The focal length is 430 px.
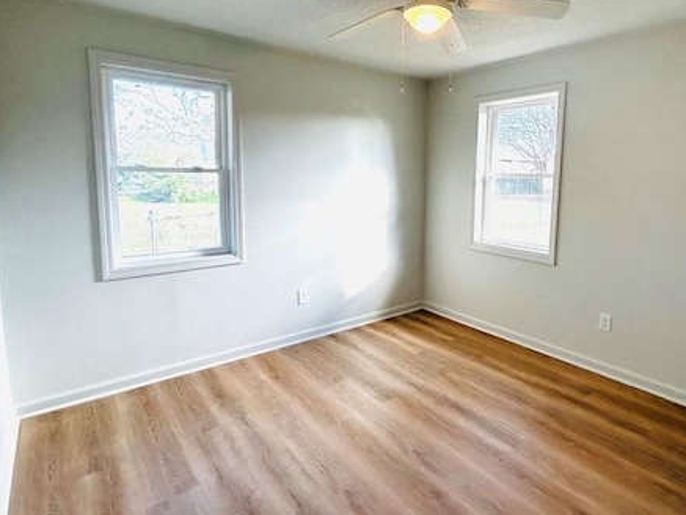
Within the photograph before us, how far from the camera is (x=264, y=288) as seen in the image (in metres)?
3.56

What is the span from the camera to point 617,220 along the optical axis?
9.06 feet

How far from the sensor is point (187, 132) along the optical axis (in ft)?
10.2

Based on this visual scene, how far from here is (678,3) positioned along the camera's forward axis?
2.00 metres

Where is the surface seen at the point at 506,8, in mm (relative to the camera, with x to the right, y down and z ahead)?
(700, -1065, 1668)

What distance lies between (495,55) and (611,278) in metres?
1.91

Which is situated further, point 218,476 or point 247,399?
point 247,399

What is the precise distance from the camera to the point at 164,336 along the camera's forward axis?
3210 millimetres

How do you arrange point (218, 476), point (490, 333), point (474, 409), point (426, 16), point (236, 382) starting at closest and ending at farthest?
point (426, 16)
point (218, 476)
point (474, 409)
point (236, 382)
point (490, 333)

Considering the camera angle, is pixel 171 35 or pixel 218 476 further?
pixel 171 35

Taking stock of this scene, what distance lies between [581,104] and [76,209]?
134 inches

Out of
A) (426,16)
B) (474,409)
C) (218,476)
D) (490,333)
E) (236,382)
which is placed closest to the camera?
(426,16)

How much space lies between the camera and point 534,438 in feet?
7.67

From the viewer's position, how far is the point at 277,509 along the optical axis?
2.00 meters

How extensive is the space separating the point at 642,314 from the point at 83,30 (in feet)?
12.9

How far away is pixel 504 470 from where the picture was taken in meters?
2.12

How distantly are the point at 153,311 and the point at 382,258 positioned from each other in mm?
1995

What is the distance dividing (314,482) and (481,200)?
2.68 meters

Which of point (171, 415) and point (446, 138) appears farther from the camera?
point (446, 138)

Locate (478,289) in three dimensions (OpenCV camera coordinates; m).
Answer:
(1.28, 0.29, 3.91)

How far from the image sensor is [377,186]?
402 cm

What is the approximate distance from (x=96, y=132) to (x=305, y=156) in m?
1.42

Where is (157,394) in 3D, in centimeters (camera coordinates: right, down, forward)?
(-115, 86, 304)
